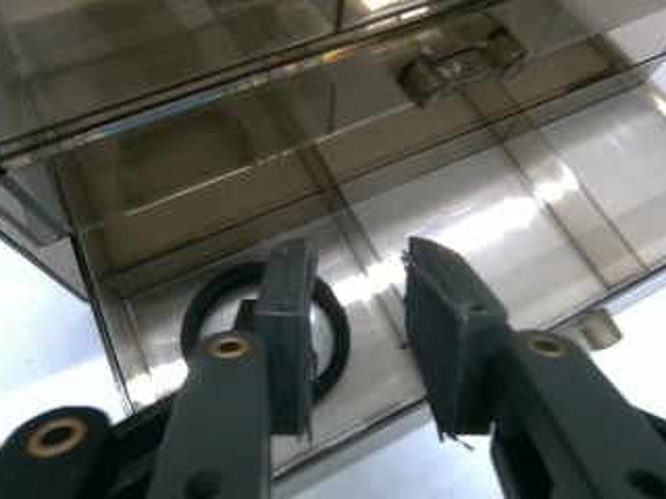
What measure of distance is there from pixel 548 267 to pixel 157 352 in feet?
0.425

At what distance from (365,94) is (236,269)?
0.212ft

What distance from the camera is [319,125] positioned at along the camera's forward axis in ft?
0.385

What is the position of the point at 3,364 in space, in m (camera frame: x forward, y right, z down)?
(0.129, -0.098, 0.034)

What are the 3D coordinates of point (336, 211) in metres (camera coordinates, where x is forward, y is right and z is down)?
(0.157, 0.001, -0.013)

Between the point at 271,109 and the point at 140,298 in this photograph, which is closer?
the point at 271,109

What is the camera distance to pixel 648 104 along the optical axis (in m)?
0.188

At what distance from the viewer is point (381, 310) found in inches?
5.68

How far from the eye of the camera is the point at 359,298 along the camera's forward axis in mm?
145

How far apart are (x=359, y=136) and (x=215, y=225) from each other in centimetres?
6.1

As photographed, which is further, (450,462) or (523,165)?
(523,165)

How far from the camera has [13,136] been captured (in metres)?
0.078

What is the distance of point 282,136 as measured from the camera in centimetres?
11.4

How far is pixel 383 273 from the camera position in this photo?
0.150m

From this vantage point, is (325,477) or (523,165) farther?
(523,165)

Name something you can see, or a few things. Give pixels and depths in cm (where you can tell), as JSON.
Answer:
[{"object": "black ring", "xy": [338, 331]}, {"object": "clasp", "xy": [460, 65], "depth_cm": 11.9}]

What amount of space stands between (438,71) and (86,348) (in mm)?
127

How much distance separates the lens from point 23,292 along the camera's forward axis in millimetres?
138
